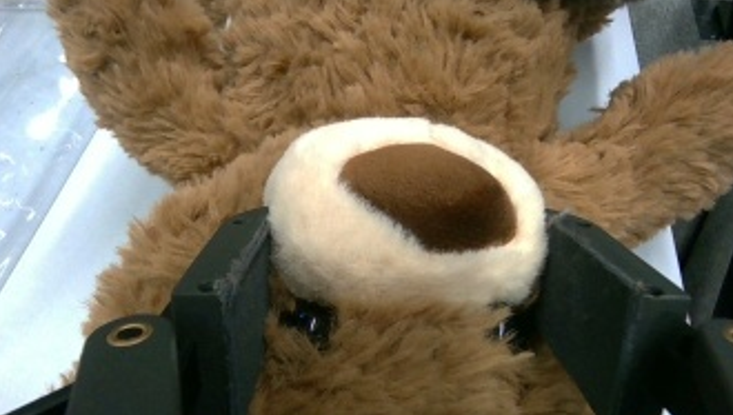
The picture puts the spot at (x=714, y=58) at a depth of 0.153 m.
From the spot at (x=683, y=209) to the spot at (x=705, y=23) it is 1.431 m.
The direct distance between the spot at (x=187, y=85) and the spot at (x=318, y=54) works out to 0.046 m.
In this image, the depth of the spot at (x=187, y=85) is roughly 0.159 m.
